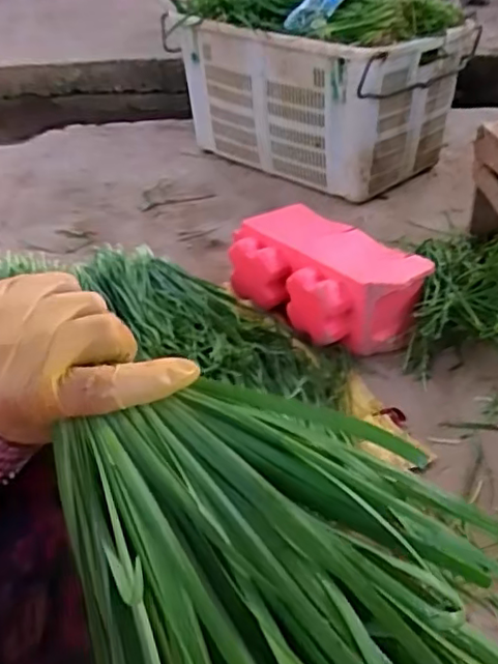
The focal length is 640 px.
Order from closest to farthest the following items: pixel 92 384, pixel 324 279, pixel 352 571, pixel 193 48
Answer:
pixel 352 571
pixel 92 384
pixel 324 279
pixel 193 48

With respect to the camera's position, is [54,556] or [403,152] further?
[403,152]

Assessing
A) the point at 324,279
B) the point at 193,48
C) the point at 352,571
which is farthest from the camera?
the point at 193,48

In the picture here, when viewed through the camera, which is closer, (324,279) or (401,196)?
(324,279)

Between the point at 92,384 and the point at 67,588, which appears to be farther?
the point at 67,588

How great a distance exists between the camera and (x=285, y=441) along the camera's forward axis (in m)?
0.31

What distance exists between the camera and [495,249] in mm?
1226

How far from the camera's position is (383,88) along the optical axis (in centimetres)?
143.9

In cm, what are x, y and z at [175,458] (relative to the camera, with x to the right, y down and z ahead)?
(-3.3, 5.8, 29.8)

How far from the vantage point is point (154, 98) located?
2.38 meters

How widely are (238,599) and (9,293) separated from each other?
19.1 cm

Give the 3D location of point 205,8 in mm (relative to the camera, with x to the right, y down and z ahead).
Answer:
(-101, -784, 1602)

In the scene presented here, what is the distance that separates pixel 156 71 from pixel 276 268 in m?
1.48

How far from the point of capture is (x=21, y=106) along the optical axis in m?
2.29

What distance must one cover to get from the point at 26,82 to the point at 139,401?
6.976ft

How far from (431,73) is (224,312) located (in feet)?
2.90

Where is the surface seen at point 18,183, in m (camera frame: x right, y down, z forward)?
(-0.577, -0.372, 1.702)

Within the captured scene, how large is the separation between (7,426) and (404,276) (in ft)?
2.83

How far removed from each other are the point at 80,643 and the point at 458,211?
1423 mm

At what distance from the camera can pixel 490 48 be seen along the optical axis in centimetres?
246.4

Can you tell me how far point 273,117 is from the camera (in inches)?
64.57

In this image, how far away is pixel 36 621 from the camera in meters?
0.35

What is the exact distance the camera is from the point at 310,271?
1076 mm
